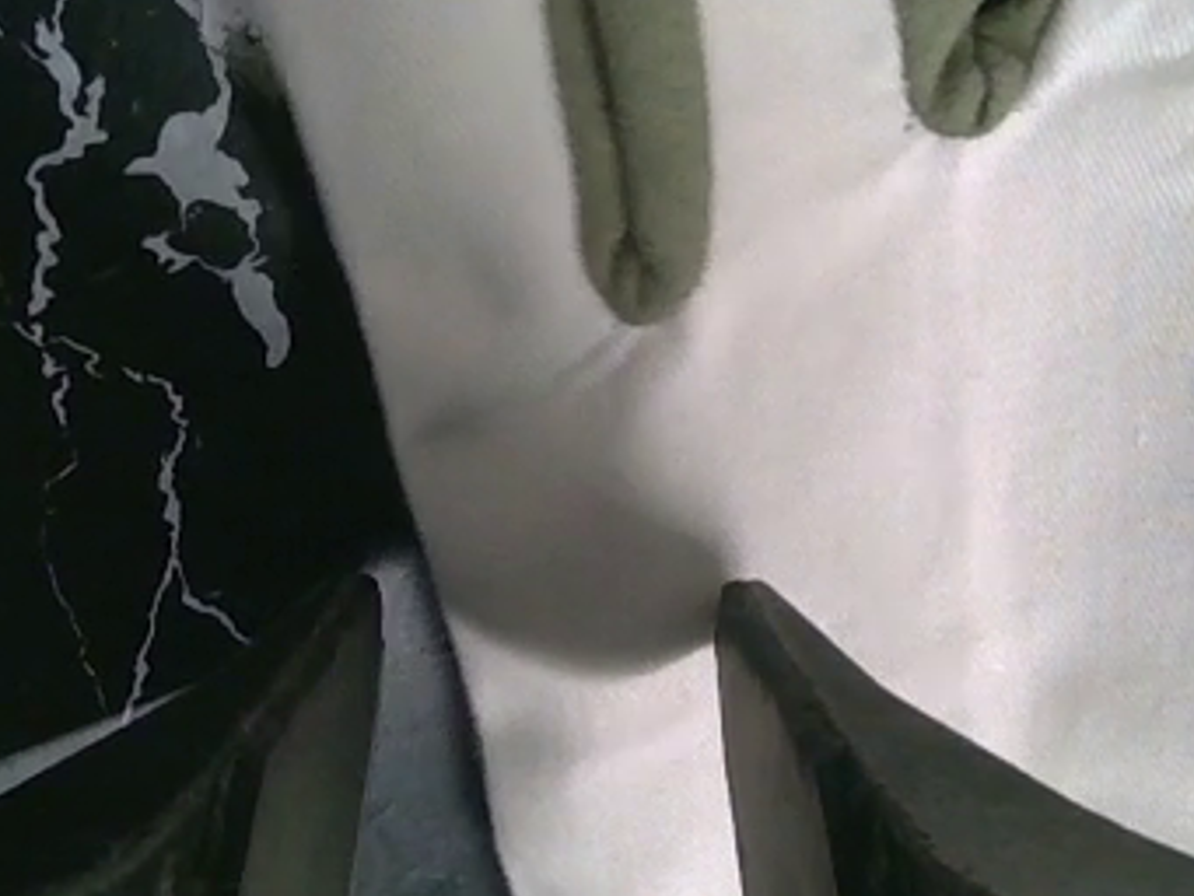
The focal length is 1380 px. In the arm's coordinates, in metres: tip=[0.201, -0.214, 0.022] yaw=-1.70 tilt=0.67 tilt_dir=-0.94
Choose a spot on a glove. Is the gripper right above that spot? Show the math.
Glove: pixel (989, 106)
Spot straight below the gripper: (515, 577)
Offset right in the picture ≈ 0.056 m
Offset up in the picture ≈ 0.049 m
Picture right, in the arm's axes = (cos(yaw), sin(yaw)) = (cos(-1.70), sin(-1.70)) = (-0.129, -0.992)
Picture up, in the arm's axes = (-sin(yaw), cos(yaw)) = (0.992, -0.129)
Move = offset right × picture right + offset up × picture up = 0.056 × (-0.129, -0.992) + 0.049 × (0.992, -0.129) = (0.041, -0.062) m
Target = tip + move = (0.201, -0.214) + (0.041, -0.062) = (0.242, -0.276) m
Length of the move = √(0.041² + (-0.062)²) = 0.074 m
Lined up (within 0.02 m)? 0.074 ≥ 0.02, so no
